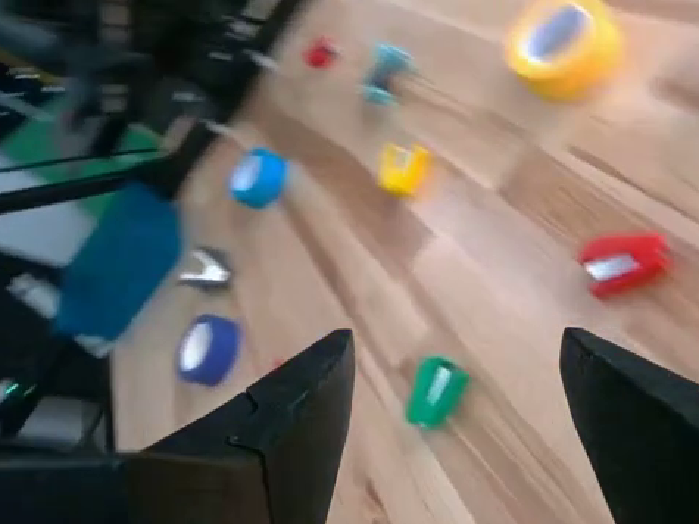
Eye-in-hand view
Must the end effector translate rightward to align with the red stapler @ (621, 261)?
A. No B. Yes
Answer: B.
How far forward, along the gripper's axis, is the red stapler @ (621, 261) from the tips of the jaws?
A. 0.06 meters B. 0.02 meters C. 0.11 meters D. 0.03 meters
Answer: C.
